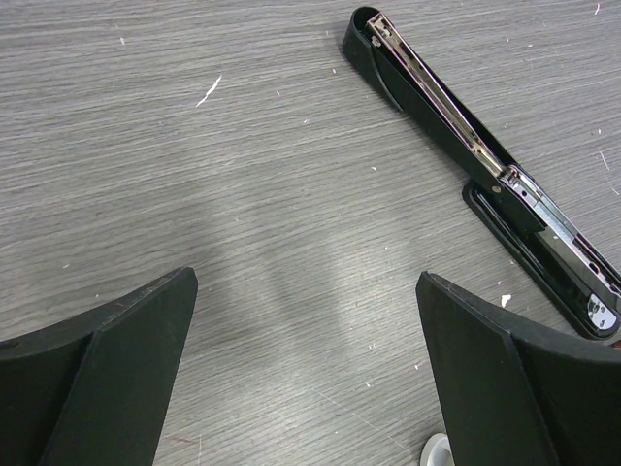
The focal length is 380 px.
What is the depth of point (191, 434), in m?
0.203
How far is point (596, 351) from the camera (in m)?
0.072
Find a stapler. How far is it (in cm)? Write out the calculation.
Location: (503, 194)
Endpoints: (463, 190), (507, 152)
Size in the image = sqrt((507 - 463)**2 + (190 - 152)**2) = 58 px
True size ~ 3.7 cm
Depth = focal length * true size / size in the image = 380 * 3.7 / 58 = 24.2 cm
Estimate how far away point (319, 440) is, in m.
0.220
